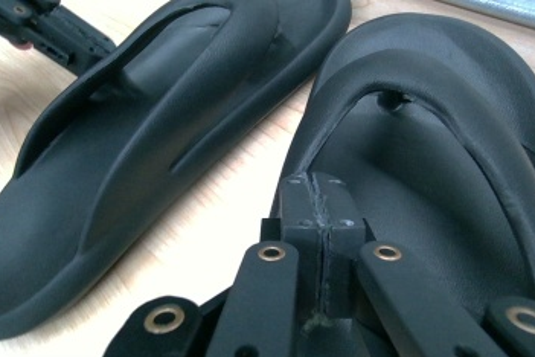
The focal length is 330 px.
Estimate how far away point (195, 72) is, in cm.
16.4
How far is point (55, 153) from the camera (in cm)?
20.8
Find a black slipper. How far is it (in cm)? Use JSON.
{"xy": [31, 246], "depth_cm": 18.3}
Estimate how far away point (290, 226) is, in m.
0.080
